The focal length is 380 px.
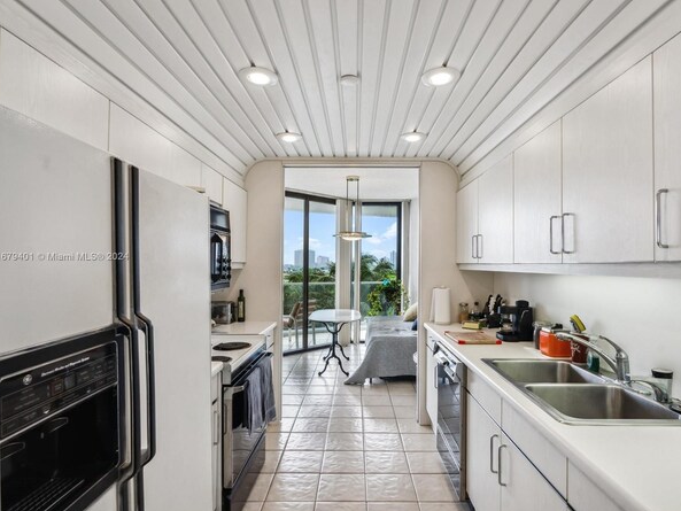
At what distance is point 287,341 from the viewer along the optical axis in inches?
241

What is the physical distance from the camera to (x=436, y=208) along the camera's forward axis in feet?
11.6

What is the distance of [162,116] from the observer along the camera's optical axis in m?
2.13

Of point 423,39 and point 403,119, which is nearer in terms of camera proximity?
point 423,39

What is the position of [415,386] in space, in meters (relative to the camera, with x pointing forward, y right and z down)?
(4.54, 0.89, 1.57)

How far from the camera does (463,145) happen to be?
9.87 feet

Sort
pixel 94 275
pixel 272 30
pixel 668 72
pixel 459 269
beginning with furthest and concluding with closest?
pixel 459 269, pixel 272 30, pixel 668 72, pixel 94 275

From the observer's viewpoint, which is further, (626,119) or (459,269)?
(459,269)

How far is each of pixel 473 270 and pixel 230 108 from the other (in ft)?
7.70

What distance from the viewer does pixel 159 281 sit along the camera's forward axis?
1.18 metres

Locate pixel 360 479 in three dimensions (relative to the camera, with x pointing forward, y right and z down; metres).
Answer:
(2.60, 0.13, 1.53)

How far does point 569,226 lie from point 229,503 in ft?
7.23

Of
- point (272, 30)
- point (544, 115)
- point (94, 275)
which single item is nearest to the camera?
point (94, 275)

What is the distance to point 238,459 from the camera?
7.03ft

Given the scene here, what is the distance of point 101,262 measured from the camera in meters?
0.92

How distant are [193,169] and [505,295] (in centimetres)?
270

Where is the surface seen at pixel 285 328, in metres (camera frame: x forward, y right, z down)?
(5.78, -0.83, 1.11)

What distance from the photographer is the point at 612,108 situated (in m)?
1.43

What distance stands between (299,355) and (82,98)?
5127mm

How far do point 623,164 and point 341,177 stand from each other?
387cm

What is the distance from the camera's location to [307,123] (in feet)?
8.52

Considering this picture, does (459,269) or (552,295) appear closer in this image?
(552,295)

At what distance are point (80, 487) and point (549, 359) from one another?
2.19 meters
